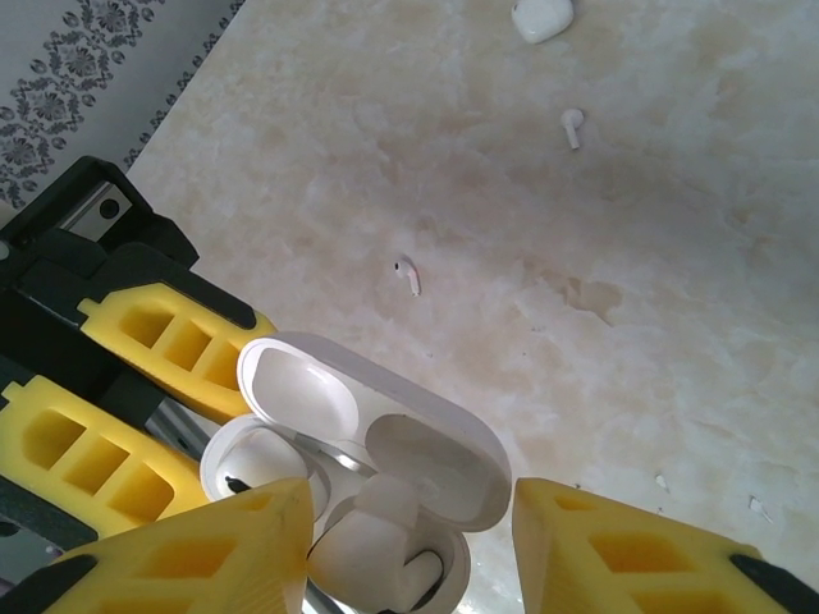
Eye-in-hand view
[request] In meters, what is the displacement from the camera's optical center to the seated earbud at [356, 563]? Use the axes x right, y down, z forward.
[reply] (-0.009, 0.044, 0.087)
